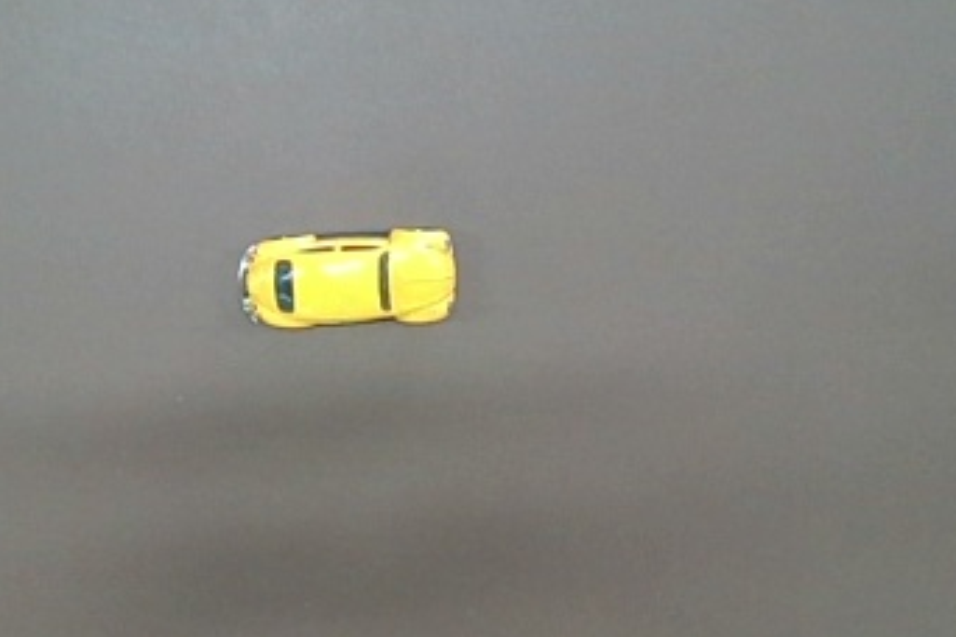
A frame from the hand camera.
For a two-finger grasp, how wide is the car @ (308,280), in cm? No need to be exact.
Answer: 4
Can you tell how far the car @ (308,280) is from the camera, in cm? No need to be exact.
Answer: 53
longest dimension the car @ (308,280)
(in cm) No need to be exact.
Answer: 11
